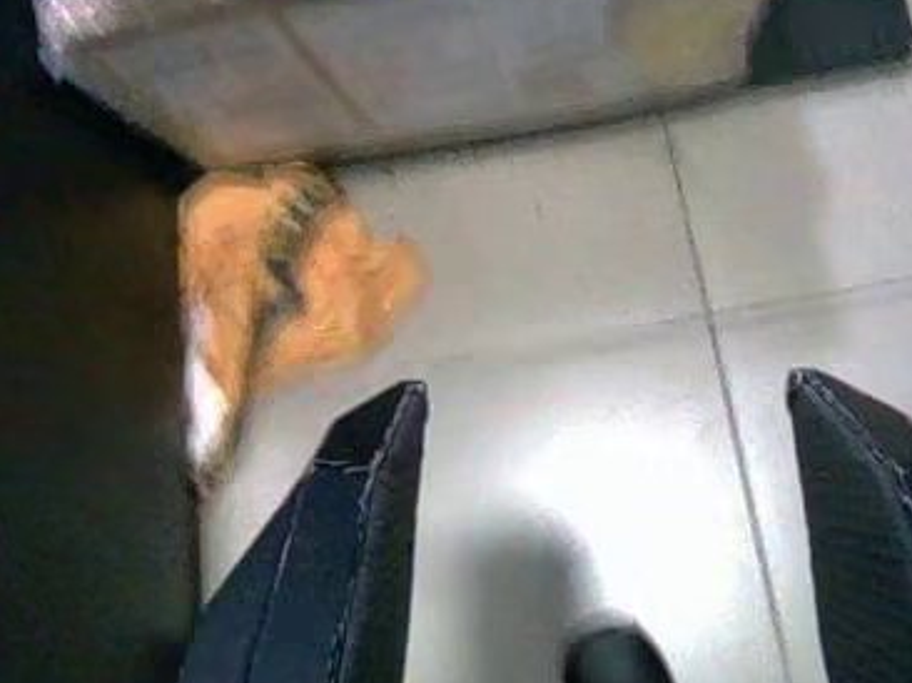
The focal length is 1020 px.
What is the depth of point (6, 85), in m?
0.504
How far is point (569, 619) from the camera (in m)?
0.657
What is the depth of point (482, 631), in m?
0.661
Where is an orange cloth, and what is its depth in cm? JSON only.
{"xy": [277, 287], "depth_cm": 69.9}
